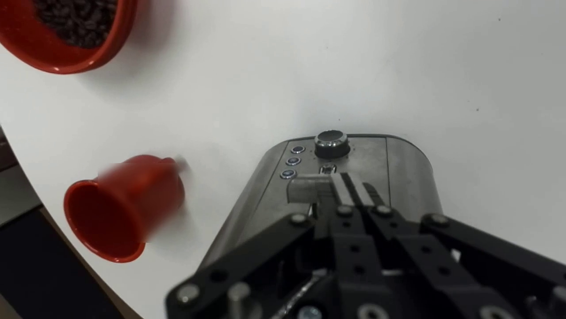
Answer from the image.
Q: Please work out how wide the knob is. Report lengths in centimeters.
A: approx. 2.5cm
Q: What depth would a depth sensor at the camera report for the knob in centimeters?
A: approx. 24.4cm
